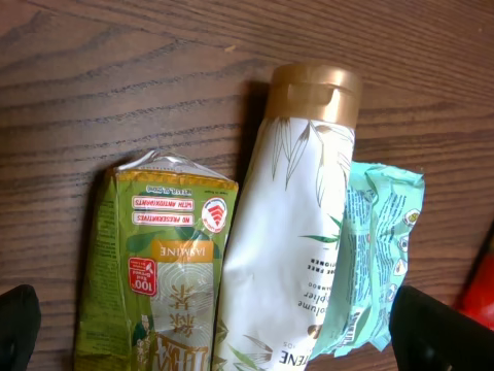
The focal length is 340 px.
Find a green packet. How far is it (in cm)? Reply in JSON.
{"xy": [165, 202], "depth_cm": 13.2}
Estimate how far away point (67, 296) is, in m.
0.159
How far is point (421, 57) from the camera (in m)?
0.262
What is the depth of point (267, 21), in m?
0.201
